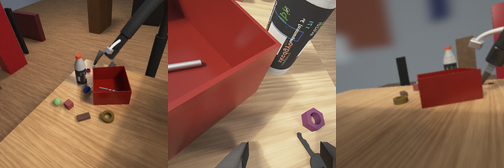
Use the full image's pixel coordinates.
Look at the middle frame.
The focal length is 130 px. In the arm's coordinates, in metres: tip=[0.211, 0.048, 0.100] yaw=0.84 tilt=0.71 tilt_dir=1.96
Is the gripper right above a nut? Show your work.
Nut: at (316, 118)
Where the gripper would land if it went straight down: (275, 149)
Gap right in the image ≈ 0.060 m
Gap up in the image ≈ 0.039 m
Image right, in the arm's axes = (cos(yaw), sin(yaw)) = (cos(0.84), sin(0.84)) = (0.667, 0.745)
Image up, in the arm's axes = (-sin(yaw), cos(yaw)) = (-0.745, 0.667)
Move = gap right × image right + gap up × image up = 0.060 × (0.667, 0.745) + 0.039 × (-0.745, 0.667) = (0.011, 0.071) m
Target = tip + move = (0.211, 0.048) + (0.011, 0.071) = (0.222, 0.119) m
Length of the move = √(0.011² + 0.071²) = 0.072 m
Lined up (within 0.02 m)? 0.072 ≥ 0.02, so no
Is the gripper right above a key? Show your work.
Key: at (314, 157)
Where the gripper would land if it went straight down: (275, 149)
Gap right in the image ≈ 0.049 m
Gap up in the image ≈ -0.007 m
Image right, in the arm's axes = (cos(yaw), sin(yaw)) = (cos(0.84), sin(0.84)) = (0.667, 0.745)
Image up, in the arm's axes = (-sin(yaw), cos(yaw)) = (-0.745, 0.667)
Move = gap right × image right + gap up × image up = 0.049 × (0.667, 0.745) + (-0.007) × (-0.745, 0.667) = (0.038, 0.032) m
Target = tip + move = (0.211, 0.048) + (0.038, 0.032) = (0.249, 0.080) m
Length of the move = √(0.038² + 0.032²) = 0.050 m
Lined up (within 0.02 m)? 0.050 ≥ 0.02, so no
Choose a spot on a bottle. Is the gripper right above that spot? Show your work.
Bottle: at (296, 28)
Where the gripper would land if it went straight down: (275, 149)
Gap right in the image ≈ -0.007 m, ignoring height (the point only appears right of the landing spot because of the viewpoint)
Gap up in the image ≈ 0.104 m
Image right, in the arm's axes = (cos(yaw), sin(yaw)) = (cos(0.84), sin(0.84)) = (0.667, 0.745)
Image up, in the arm's axes = (-sin(yaw), cos(yaw)) = (-0.745, 0.667)
Move = gap right × image right + gap up × image up = -0.007 × (0.667, 0.745) + 0.104 × (-0.745, 0.667) = (-0.082, 0.064) m
Target = tip + move = (0.211, 0.048) + (-0.082, 0.064) = (0.129, 0.112) m
Length of the move = √((-0.082)² + 0.064²) = 0.104 m
Lined up (within 0.02 m)? 0.104 ≥ 0.02, so no
